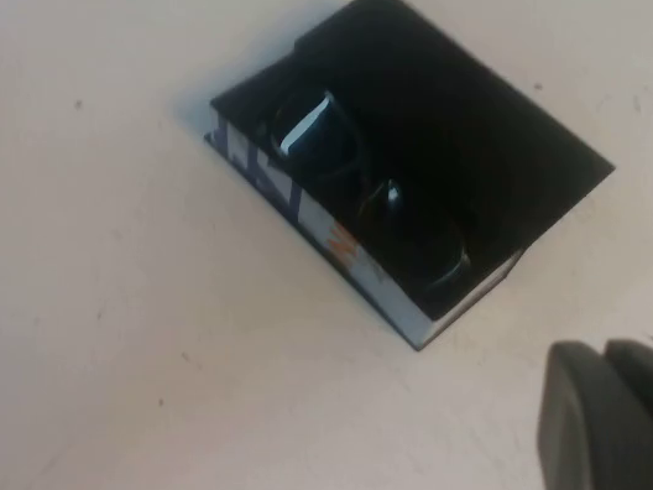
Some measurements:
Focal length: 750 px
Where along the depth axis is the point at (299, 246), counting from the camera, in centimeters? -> Roughly 39.9 cm
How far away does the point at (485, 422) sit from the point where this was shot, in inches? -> Roughly 14.1 in
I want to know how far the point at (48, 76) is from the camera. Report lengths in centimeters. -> Roughly 44.2 cm
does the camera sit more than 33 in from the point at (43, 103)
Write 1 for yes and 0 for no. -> 0
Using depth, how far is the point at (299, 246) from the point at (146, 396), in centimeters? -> Roughly 11.0 cm
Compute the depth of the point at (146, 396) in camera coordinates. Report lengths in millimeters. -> Roughly 355 mm
